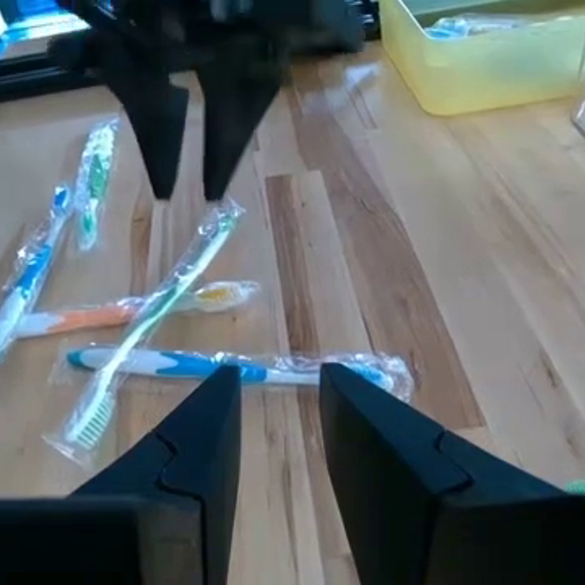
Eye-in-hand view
Operator: Looking at the image, how far left or right of the fingertips is the blue-and-white toothbrush at (x=150, y=363)?
Robot: left: 2.4 inches
Operator: how far do I still have to push forward to be even with the blue-and-white toothbrush at (x=150, y=363)
Robot: 6.6 inches
